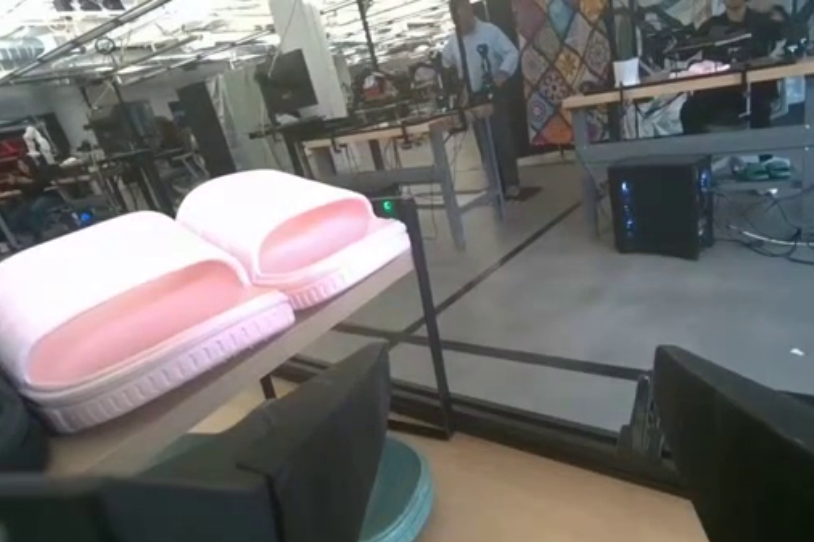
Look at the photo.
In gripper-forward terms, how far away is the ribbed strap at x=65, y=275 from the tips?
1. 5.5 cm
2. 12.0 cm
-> 2
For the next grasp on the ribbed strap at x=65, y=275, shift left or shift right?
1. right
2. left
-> 2
